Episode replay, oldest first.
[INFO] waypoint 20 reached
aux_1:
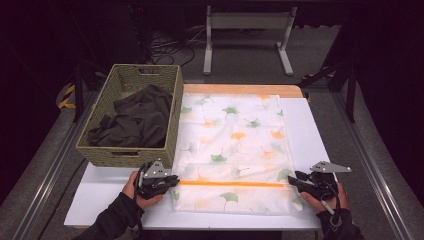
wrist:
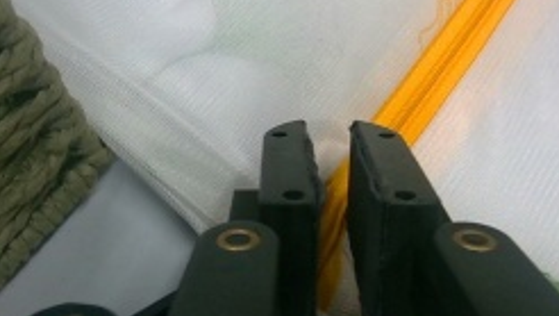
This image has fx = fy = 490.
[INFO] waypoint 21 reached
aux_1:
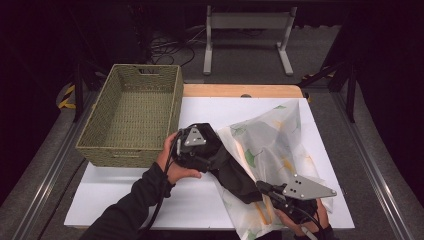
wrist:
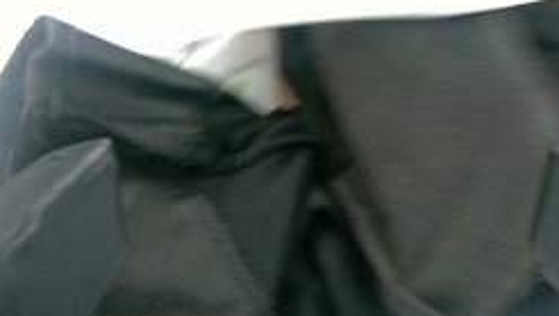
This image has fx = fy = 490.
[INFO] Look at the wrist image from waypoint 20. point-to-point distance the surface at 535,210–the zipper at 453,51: 5 centimetres
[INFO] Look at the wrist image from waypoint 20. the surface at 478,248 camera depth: 7 centimetres
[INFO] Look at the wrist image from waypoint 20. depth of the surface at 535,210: 11 centimetres
